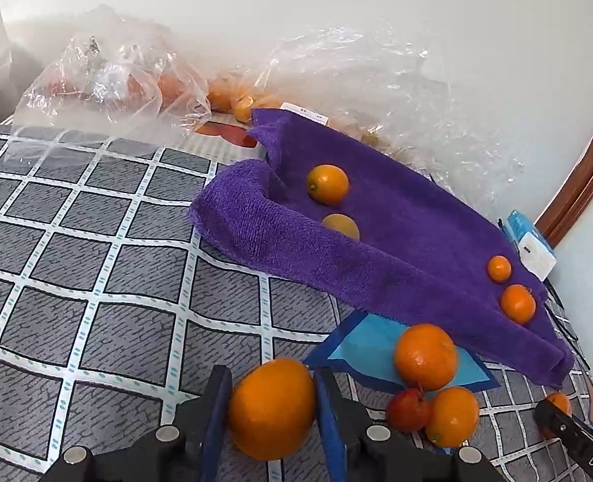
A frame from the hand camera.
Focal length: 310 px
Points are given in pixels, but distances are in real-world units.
The spot at pixel (x=247, y=105) lies at a distance from the spot at pixel (x=49, y=108) of about 21.8cm.
From the viewpoint of this photo, the spot at pixel (x=129, y=349) is 10.5cm away.
Measured point to point, the spot at pixel (x=129, y=349) and the spot at pixel (x=403, y=272) are 14.5cm apart.
The additional distance from the camera to the spot at pixel (x=250, y=245), beyond the spot at pixel (x=48, y=437), is 10.1cm.
The camera is separated from the spot at pixel (x=49, y=108) by 17.9cm.
Looking through the camera, the spot at pixel (x=403, y=272) is about 16.9cm away.
